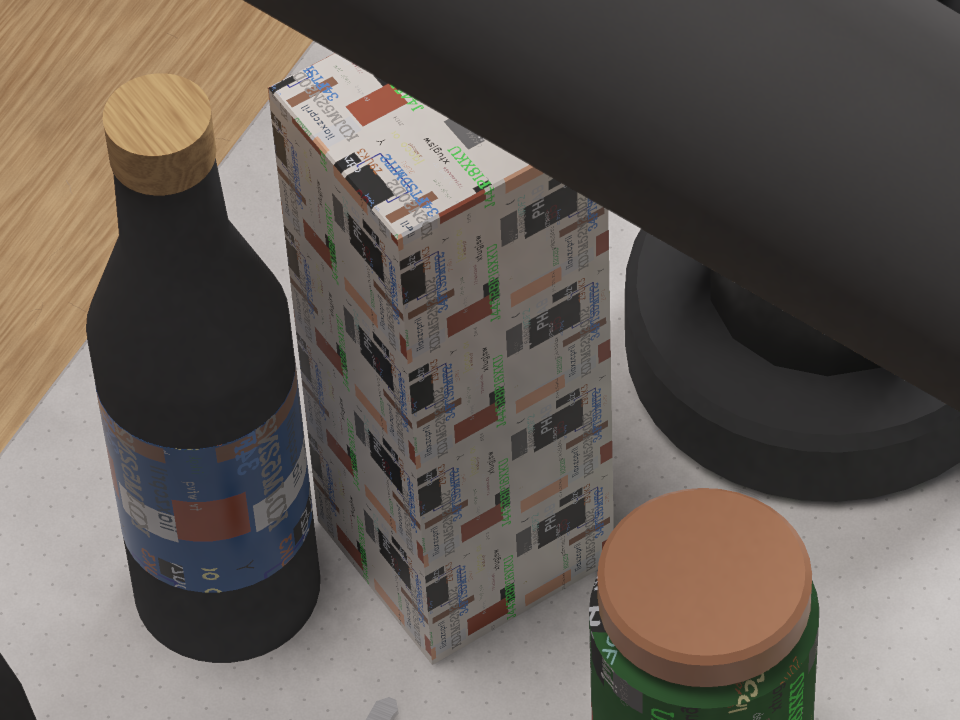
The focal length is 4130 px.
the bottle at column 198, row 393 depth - 1.194 meters
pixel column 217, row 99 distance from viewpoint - 2.330 meters
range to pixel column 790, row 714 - 1.181 meters
